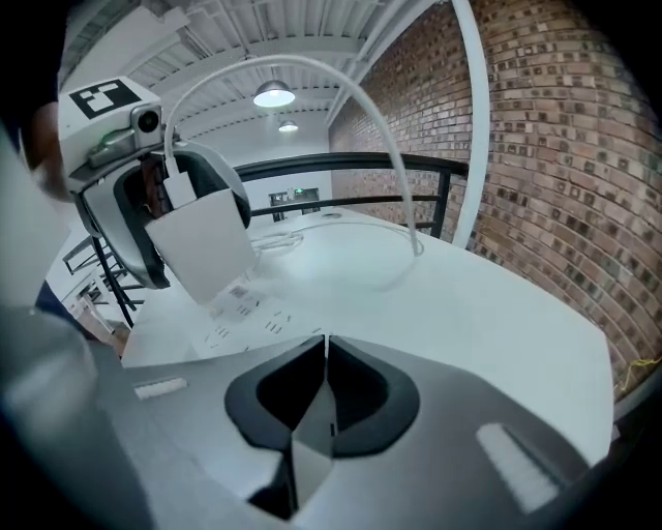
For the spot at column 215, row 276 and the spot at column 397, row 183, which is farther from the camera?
The spot at column 397, row 183 is further.

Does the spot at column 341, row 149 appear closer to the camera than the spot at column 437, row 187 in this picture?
No.

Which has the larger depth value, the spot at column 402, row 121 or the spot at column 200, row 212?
The spot at column 402, row 121 is the farther one.

